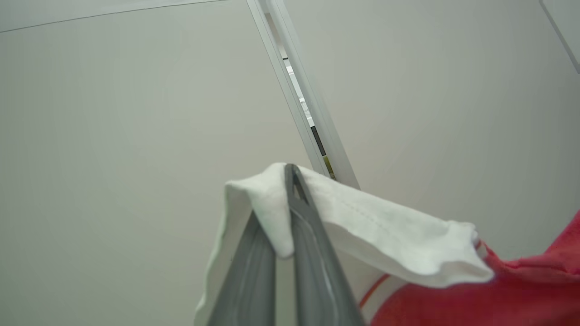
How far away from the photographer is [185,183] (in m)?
0.397

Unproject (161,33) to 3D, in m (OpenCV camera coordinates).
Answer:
(-0.259, -0.248, 0.437)

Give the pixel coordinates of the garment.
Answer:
(498, 294)

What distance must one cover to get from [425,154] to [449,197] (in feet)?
0.377

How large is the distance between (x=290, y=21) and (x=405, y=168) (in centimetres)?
39.5

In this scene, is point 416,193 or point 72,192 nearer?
point 72,192

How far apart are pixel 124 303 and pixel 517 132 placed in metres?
0.866

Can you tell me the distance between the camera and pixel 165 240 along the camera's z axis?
36.7 cm

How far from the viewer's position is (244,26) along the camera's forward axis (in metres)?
0.473

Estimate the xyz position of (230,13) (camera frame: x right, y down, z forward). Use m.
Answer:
(-0.129, -0.310, 0.473)

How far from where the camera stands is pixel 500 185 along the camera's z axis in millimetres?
524

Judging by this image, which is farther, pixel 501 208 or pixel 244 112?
pixel 501 208

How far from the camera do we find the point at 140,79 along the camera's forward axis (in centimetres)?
41.1

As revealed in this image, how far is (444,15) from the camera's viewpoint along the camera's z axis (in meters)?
0.503

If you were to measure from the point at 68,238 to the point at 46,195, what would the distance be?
0.262ft

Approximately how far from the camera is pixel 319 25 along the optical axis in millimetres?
465

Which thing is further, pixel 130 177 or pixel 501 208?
pixel 501 208

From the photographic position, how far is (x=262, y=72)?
0.463 metres
